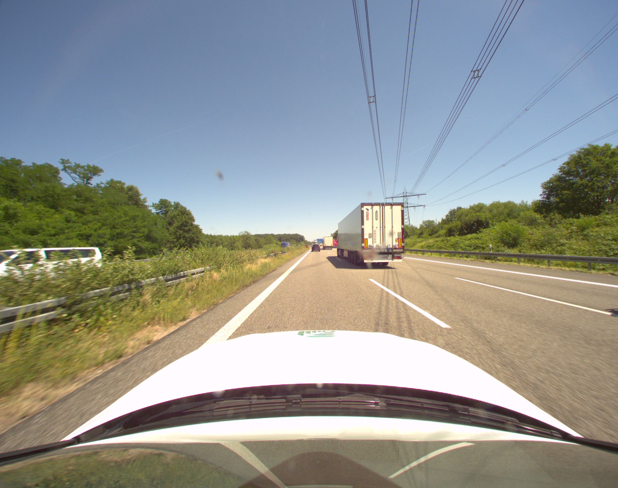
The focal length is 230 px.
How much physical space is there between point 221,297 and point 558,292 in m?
9.95

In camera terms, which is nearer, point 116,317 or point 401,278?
point 116,317

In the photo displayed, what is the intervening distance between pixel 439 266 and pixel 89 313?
54.1 feet

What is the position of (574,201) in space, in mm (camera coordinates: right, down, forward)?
(41909, -6664, 35588)

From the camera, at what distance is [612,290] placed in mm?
6863

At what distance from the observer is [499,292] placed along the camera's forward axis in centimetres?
693

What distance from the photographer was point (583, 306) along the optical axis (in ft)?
17.4

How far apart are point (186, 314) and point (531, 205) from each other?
72.7 meters

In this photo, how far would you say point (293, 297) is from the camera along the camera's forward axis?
22.2 feet

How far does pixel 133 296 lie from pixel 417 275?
10.9 metres

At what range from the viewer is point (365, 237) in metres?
13.1

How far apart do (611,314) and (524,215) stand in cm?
4794

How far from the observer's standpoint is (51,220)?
28891mm

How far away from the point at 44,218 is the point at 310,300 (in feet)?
136

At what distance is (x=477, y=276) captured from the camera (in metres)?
10.2

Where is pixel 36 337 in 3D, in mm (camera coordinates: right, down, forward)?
(-3402, 1150, 2972)

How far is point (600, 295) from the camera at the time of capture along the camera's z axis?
622 cm

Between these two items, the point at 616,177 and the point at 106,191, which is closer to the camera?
the point at 616,177

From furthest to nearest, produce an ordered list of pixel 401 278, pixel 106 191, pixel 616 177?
1. pixel 106 191
2. pixel 616 177
3. pixel 401 278

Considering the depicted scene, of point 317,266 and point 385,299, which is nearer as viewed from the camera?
point 385,299

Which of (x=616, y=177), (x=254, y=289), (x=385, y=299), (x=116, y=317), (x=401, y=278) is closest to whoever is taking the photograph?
(x=116, y=317)

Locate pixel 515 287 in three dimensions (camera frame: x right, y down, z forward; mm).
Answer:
(6986, 1447, 7676)

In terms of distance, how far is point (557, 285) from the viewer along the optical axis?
784 centimetres
